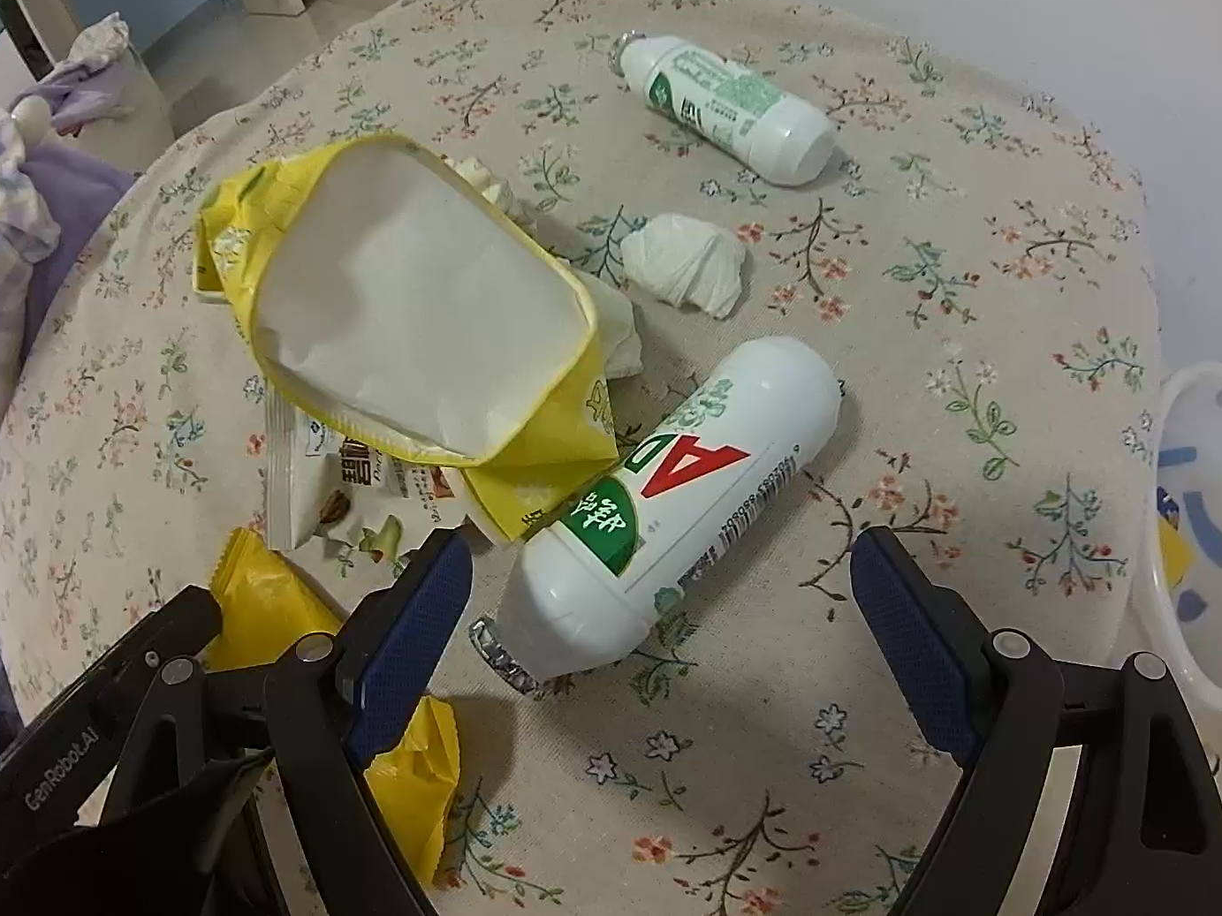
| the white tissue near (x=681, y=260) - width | 0.03m |
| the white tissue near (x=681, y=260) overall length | 0.04m |
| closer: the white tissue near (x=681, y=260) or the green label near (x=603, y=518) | the green label |
